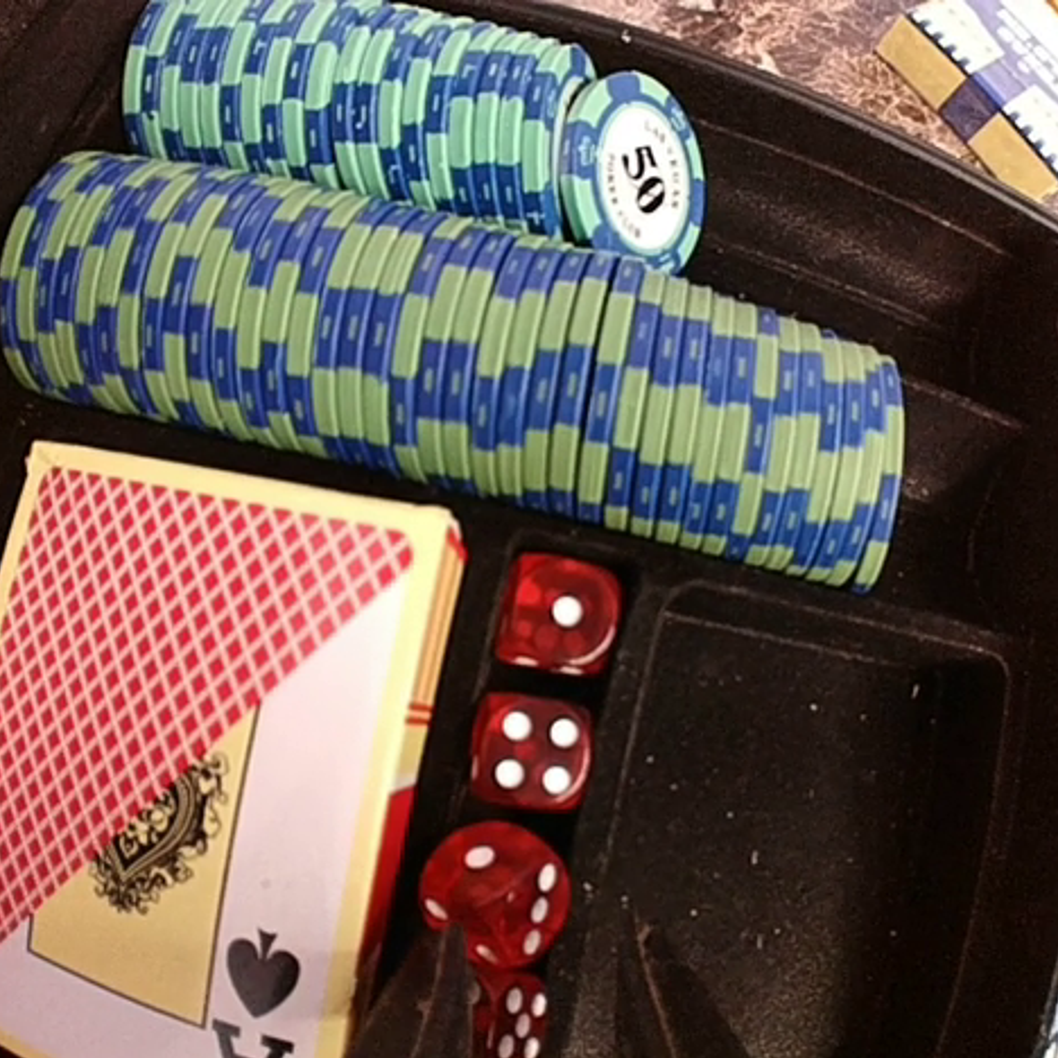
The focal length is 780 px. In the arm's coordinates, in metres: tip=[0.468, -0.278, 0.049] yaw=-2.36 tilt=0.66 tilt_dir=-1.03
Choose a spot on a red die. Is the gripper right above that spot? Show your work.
Red die: at (561, 600)
Spot straight below the gripper: (532, 938)
Offset right in the image: about 0.005 m
Offset up in the image: about 0.050 m
Image right, in the arm's axes = (cos(yaw), sin(yaw)) = (cos(-2.36), sin(-2.36)) = (-0.710, -0.704)
Image up, in the arm's axes = (-sin(yaw), cos(yaw)) = (0.704, -0.710)
Move = offset right * image right + offset up * image up = 0.005 * (-0.710, -0.704) + 0.050 * (0.704, -0.710) = (0.032, -0.039) m
Target = tip + move = (0.468, -0.278) + (0.032, -0.039) = (0.500, -0.317) m
Distance to move = sqrt(0.032^2 + (-0.039)^2) = 0.050 m
Lined up (within 0.02 m)? 0.050 >= 0.02, so no
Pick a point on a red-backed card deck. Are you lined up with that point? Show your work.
Red-backed card deck: at (211, 661)
Spot straight below the gripper: (532, 938)
Offset right in the image: about -0.042 m
Offset up in the image: about 0.039 m
Image right, in the arm's axes = (cos(yaw), sin(yaw)) = (cos(-2.36), sin(-2.36)) = (-0.710, -0.704)
Image up, in the arm's axes = (-sin(yaw), cos(yaw)) = (0.704, -0.710)
Move = offset right * image right + offset up * image up = -0.042 * (-0.710, -0.704) + 0.039 * (0.704, -0.710) = (0.057, 0.002) m
Target = tip + move = (0.468, -0.278) + (0.057, 0.002) = (0.525, -0.276) m
Distance to move = sqrt(0.057^2 + 0.002^2) = 0.057 m
Lined up (within 0.02 m)? 0.057 >= 0.02, so no
